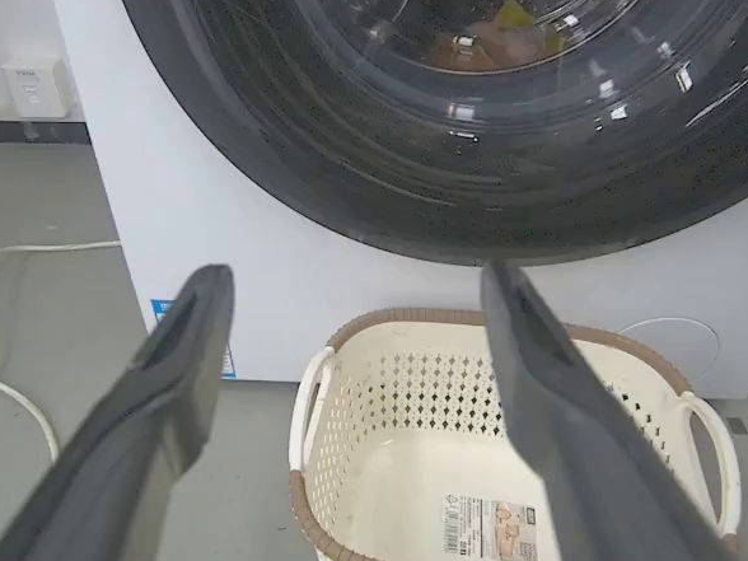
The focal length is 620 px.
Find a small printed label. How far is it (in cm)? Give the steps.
Position in the image: (486, 523)
Opposite edges: (443, 523), (536, 535)
Apparent size = √((536 − 443)² + (535 − 523)²) = 94 px
Physical size ≈ 8.3 cm
Distance = focal length × physical size ÷ apparent size = 620 × 8.3 ÷ 94 = 54.7 cm
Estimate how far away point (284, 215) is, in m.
0.524
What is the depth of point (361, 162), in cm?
45.1
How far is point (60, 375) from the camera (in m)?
0.711
